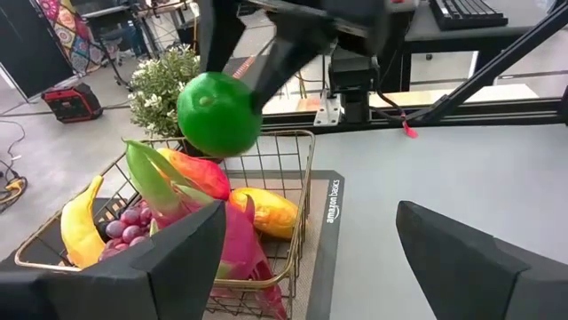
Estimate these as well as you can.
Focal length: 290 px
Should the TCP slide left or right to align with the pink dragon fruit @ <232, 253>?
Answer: left
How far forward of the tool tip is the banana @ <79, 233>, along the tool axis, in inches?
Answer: 6.4 in
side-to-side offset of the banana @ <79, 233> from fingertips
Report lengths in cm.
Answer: left: 23.3 cm
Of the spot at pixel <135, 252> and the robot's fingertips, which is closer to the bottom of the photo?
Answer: the spot at pixel <135, 252>
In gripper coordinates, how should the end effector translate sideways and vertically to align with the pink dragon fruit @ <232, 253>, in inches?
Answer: left: 2.4 in, down: 4.6 in
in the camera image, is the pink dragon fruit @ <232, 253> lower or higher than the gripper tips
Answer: lower
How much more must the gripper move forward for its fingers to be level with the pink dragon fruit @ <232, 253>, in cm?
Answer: 12.8 cm
